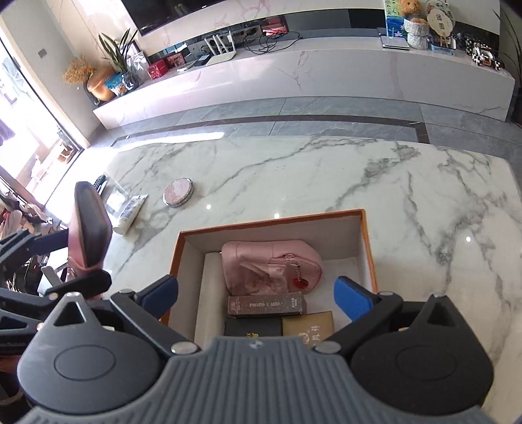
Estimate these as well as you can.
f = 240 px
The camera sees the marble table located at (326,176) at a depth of 40.8 centimetres.
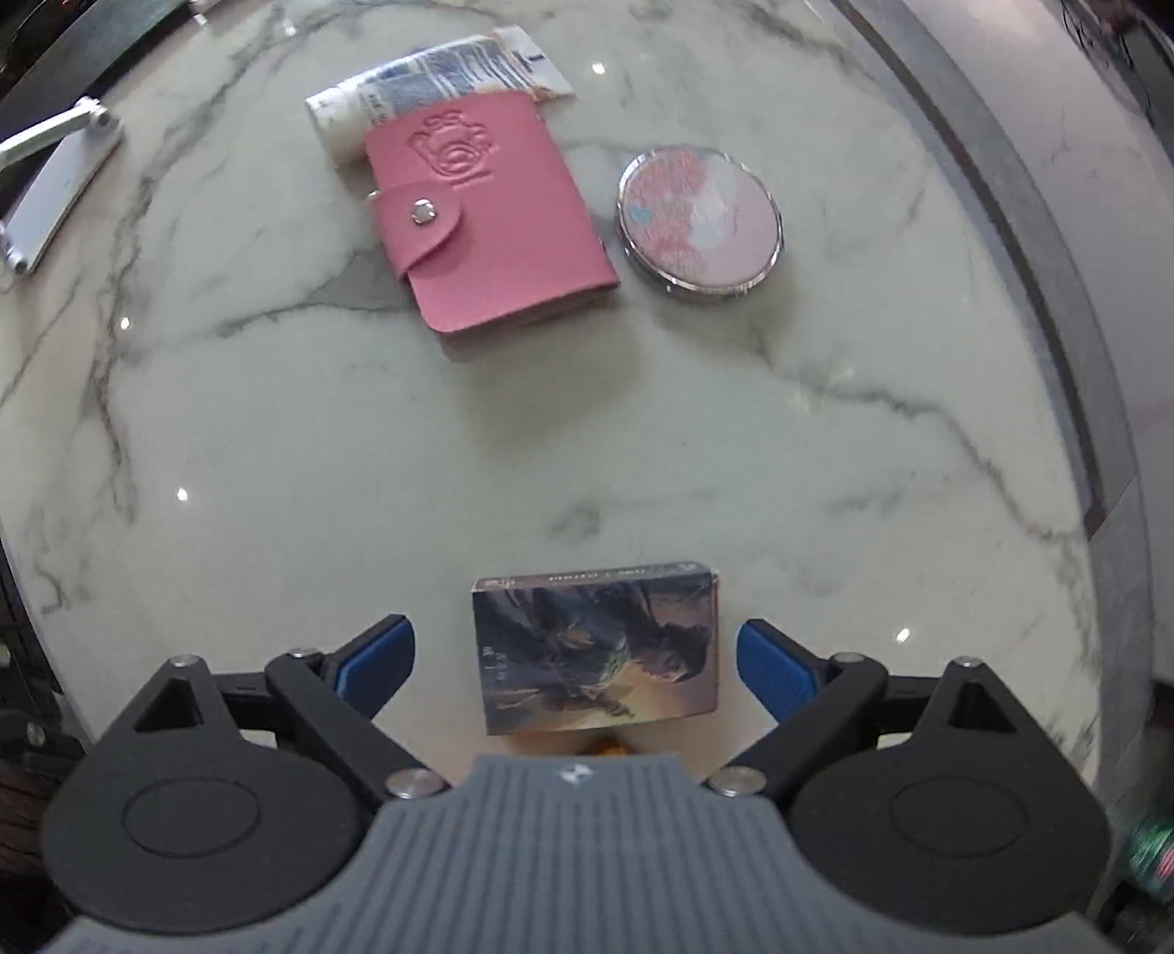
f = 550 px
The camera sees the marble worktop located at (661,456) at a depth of 20.1 centimetres.
